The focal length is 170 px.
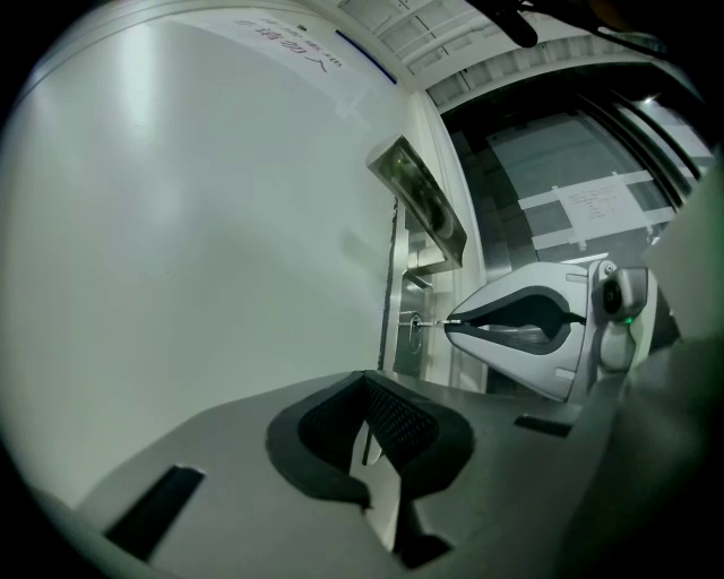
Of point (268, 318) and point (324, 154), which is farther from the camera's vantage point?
point (324, 154)

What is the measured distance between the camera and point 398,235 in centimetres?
17.2

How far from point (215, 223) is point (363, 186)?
13.5 cm

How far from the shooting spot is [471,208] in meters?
0.307

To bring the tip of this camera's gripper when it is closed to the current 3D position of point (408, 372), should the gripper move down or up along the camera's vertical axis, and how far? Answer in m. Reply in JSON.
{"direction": "down", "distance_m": 0.026}

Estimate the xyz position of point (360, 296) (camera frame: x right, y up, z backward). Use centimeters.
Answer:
(-0.3, -0.7, -13.4)

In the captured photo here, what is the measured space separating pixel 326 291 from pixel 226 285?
60mm

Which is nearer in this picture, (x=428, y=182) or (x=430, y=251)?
(x=428, y=182)

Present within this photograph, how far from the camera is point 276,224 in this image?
9.4 cm

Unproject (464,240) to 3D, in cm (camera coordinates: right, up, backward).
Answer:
(8.3, 4.0, -12.7)

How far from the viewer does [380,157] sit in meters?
0.072

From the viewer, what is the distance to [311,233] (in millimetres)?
111

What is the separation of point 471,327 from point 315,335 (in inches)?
4.46

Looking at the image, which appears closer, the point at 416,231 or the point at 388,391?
the point at 388,391

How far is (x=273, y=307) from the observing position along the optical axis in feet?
0.290

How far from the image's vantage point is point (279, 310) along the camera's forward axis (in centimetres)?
9.1

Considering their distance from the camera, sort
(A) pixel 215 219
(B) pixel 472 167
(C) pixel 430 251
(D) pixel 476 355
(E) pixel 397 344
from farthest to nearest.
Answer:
(B) pixel 472 167
(C) pixel 430 251
(E) pixel 397 344
(D) pixel 476 355
(A) pixel 215 219

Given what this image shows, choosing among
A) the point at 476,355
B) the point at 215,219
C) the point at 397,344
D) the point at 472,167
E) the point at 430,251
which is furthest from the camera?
the point at 472,167

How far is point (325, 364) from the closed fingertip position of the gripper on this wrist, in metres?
0.034

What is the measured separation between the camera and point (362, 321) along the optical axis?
132 millimetres

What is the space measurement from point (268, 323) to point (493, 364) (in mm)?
148

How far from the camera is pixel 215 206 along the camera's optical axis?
70 millimetres

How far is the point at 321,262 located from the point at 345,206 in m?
0.058

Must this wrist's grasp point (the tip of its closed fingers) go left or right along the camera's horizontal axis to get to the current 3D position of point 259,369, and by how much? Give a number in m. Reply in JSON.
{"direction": "left", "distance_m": 0.063}

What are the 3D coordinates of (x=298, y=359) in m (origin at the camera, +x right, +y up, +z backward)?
(-0.039, -0.042, -0.093)

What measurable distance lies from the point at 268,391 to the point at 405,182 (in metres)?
0.143

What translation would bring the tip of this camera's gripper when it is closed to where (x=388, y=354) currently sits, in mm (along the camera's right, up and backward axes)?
(13, -3, -28)
